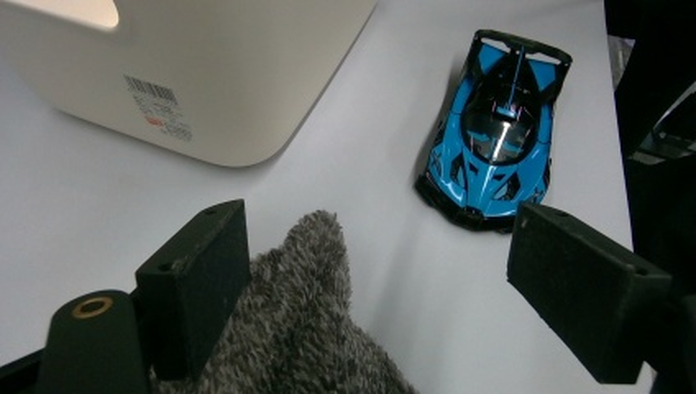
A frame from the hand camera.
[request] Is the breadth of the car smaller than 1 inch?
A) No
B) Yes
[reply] A)
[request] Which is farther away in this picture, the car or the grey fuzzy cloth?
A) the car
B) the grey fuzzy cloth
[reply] A)
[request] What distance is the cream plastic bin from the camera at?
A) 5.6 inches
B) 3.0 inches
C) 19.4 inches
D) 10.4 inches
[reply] A)
